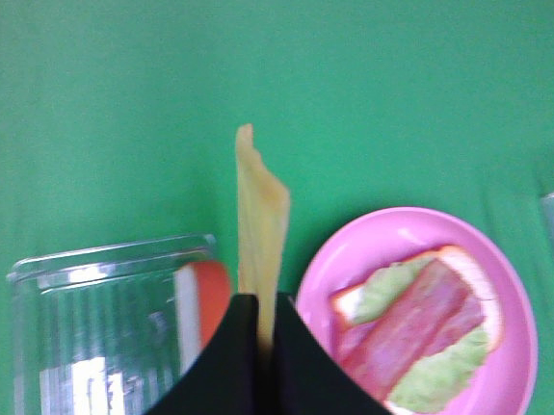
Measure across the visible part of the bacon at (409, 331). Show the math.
True size ≈ 4.3 cm
Endpoints: (386, 311), (427, 346)
Apparent size = sqrt((427 - 386)^2 + (346 - 311)^2) = 54 px
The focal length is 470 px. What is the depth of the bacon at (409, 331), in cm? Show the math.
Depth = focal length * true size / apparent size = 470 * 4.3 / 54 = 37.4 cm
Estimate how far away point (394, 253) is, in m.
0.416
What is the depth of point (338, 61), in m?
0.459
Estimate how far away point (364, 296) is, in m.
0.380
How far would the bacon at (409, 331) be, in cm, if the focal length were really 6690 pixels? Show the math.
Depth = focal length * true size / apparent size = 6690 * 4.3 / 54 = 532.7 cm
